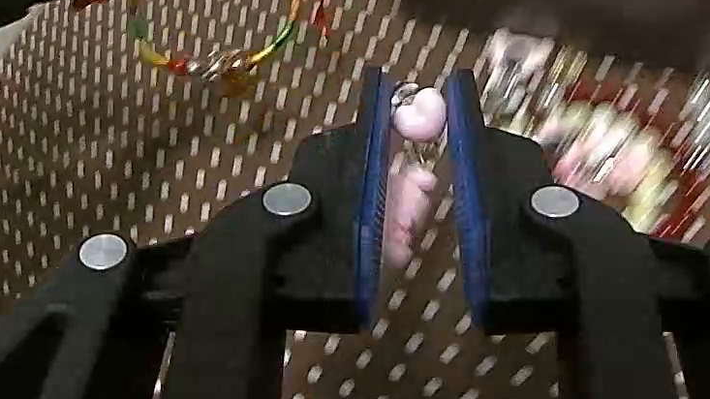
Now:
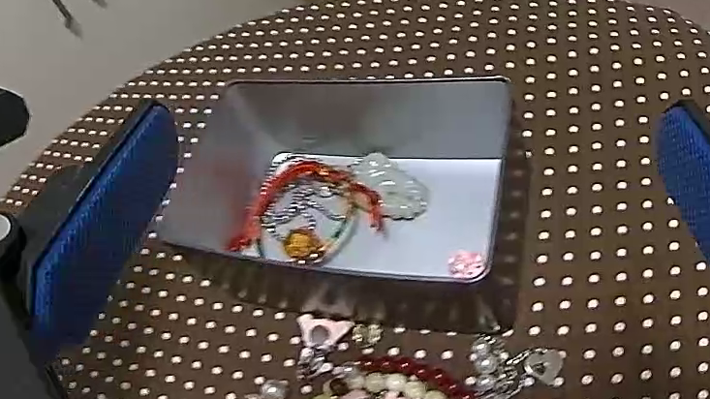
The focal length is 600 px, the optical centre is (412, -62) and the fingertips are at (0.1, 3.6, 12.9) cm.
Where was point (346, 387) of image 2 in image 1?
[544, 119]
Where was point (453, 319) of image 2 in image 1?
[674, 52]
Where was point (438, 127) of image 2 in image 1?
out of view
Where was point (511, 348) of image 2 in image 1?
out of view
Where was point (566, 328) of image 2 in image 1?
out of view
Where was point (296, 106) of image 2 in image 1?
out of view
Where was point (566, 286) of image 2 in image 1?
out of view
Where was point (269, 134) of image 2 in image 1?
out of view
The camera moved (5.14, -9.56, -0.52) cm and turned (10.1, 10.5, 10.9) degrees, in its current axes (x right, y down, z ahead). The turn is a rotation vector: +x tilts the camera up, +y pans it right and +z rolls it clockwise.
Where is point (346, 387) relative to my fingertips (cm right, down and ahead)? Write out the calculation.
Match in image 1: (544, 119)
Lens distortion: too large to triangulate
Depth by eye ≈ 19.4 cm
Right of the camera ≈ -2.7 cm
Down from the camera ≈ 18.4 cm
Offset = (right, down, depth) - fingertips = (-2.7, 18.4, 19.4) - (0.1, 3.6, 12.9) = (-2.8, 14.8, 6.5) cm
Is that point where the fingertips would close? no
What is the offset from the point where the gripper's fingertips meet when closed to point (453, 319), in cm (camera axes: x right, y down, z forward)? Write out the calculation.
Match in image 1: (674, 52)
Lens distortion: too large to triangulate
Depth by eye ≈ 20.0 cm
Right of the camera ≈ 1.6 cm
Down from the camera ≈ 14.9 cm
Offset = (right, down, depth) - fingertips = (1.6, 14.9, 20.0) - (0.1, 3.6, 12.9) = (1.5, 11.3, 7.1) cm
Is that point where the fingertips would close? no
